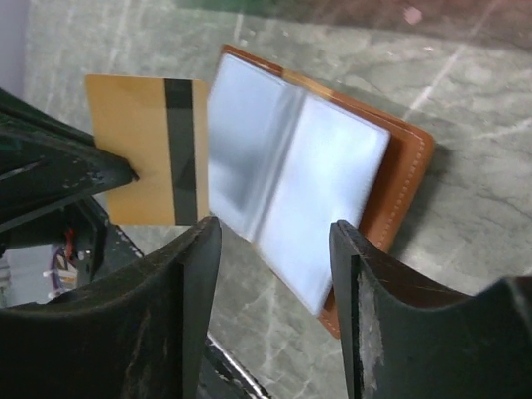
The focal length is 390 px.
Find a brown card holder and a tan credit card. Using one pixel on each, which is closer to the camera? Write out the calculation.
Brown card holder: pixel (411, 147), depth ~ 15.3 cm
Tan credit card: pixel (149, 119), depth ~ 18.3 cm
Depths: 15.3 < 18.3
Closer: brown card holder
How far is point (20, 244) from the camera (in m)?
0.41
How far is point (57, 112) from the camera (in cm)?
49.1
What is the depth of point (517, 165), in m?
0.14
